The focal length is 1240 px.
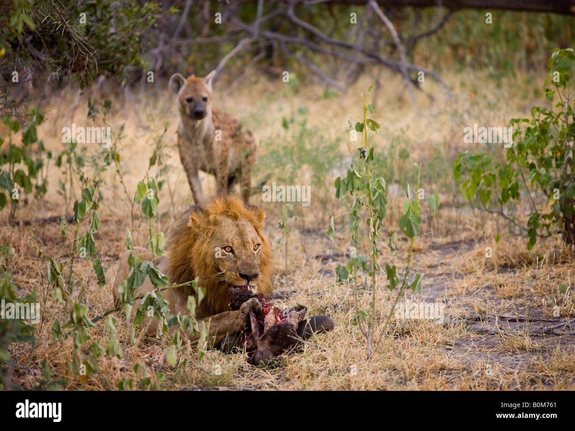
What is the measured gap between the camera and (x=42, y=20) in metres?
8.41

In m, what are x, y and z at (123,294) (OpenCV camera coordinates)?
(-0.84, 0.40, 6.33)

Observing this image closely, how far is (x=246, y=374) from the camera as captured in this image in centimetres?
725

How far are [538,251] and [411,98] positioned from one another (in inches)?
354

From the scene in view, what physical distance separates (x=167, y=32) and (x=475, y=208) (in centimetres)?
939

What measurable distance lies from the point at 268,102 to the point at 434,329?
15.8 metres

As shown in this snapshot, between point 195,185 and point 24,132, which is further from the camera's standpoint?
point 195,185

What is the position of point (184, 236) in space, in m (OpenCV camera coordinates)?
(-0.67, 0.13, 8.01)

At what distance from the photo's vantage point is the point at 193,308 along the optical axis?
244 inches

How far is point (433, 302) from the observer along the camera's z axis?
9.64 meters

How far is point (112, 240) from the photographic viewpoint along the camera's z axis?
12.6 meters

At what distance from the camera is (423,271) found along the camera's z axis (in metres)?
11.3

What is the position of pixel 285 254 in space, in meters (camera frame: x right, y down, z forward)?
(-0.02, 0.36, 11.70)

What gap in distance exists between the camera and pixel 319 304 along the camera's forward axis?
9.45m

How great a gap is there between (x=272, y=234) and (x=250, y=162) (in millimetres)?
2424

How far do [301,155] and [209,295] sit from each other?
758 centimetres

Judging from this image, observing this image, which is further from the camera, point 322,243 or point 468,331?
point 322,243

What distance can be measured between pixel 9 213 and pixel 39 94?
2461 mm

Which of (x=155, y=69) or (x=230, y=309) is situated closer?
(x=230, y=309)

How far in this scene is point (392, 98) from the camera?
24361 millimetres

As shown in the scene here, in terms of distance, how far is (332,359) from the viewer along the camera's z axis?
7.41 meters
